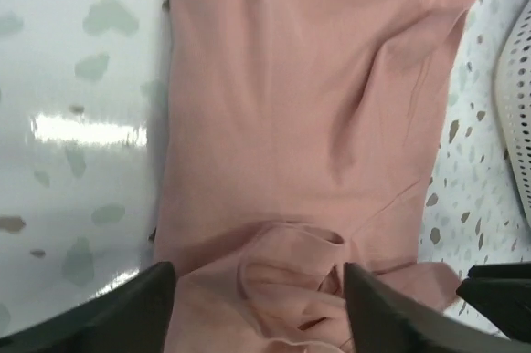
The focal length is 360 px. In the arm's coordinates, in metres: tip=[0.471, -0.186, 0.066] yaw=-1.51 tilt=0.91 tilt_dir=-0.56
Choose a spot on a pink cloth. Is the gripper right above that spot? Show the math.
Pink cloth: at (309, 92)
Where the gripper would land: (211, 248)
Gap right in the picture: about 0.070 m
Gap up in the picture: about 0.085 m
Picture right, in the arm's axes = (cos(yaw), sin(yaw)) = (cos(-1.51), sin(-1.51)) = (0.061, -0.998)
Picture up, in the arm's axes = (-sin(yaw), cos(yaw)) = (0.998, 0.061)
Move = gap right * picture right + gap up * picture up = 0.070 * (0.061, -0.998) + 0.085 * (0.998, 0.061) = (0.089, -0.065) m
Target = tip + move = (0.471, -0.186) + (0.089, -0.065) = (0.560, -0.251) m
Length of the move = sqrt(0.089^2 + (-0.065)^2) = 0.110 m
Lined up (within 0.02 m)? 0.110 >= 0.02, so no
